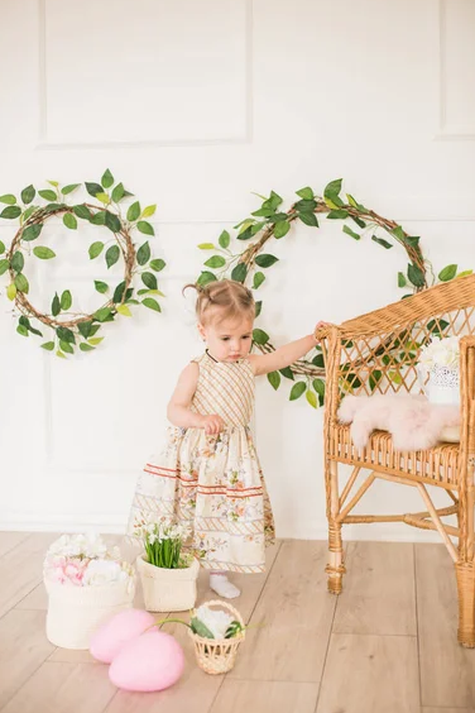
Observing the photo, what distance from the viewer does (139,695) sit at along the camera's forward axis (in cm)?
177

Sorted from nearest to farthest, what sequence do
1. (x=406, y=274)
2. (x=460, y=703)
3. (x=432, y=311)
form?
(x=460, y=703) → (x=432, y=311) → (x=406, y=274)

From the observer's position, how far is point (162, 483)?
8.08 feet

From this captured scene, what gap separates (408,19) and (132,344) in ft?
4.56

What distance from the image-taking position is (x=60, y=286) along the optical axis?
10.0ft

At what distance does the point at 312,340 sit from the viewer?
2665 mm

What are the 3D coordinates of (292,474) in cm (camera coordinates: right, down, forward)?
(18, 40, 297)

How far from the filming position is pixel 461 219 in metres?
2.84

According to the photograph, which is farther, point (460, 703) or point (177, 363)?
point (177, 363)

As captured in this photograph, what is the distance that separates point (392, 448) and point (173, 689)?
2.56 ft

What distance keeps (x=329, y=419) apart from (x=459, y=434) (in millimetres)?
435

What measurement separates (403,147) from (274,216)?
47cm

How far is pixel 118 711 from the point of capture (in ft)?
5.61

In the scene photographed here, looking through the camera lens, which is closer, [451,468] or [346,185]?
[451,468]

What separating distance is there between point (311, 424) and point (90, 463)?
0.78 meters

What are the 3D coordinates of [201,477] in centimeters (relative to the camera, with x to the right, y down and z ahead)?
(-10, 33, 242)

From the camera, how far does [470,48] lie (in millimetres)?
2807

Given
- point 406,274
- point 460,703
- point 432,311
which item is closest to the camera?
point 460,703

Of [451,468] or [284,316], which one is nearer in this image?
[451,468]

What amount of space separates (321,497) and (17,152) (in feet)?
5.16

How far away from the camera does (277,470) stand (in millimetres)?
2973

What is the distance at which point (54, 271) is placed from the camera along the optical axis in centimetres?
305

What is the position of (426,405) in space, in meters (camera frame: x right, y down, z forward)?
(0.47, 0.12, 2.19)
